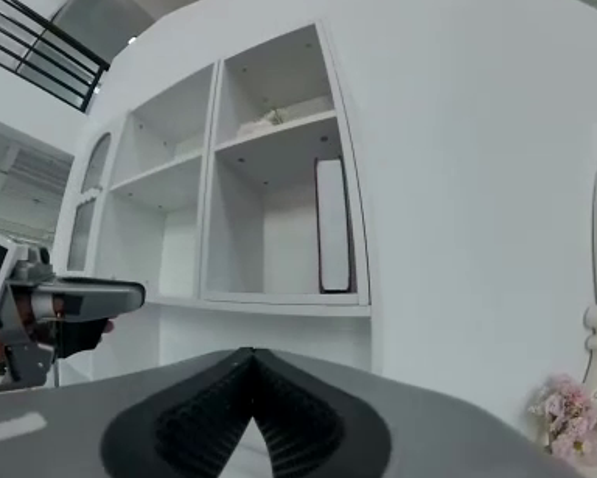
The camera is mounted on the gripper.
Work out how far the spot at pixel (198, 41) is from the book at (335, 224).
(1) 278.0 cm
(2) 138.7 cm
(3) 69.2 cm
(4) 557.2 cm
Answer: 2
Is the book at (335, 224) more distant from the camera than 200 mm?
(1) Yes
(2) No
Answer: 1
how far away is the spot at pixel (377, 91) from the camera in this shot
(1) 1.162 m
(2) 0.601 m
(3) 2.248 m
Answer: 2
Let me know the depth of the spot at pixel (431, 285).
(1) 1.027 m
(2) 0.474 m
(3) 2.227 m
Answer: 2
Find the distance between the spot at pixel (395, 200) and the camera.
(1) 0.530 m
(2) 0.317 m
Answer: 1
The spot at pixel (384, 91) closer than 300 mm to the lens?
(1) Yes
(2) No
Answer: 2
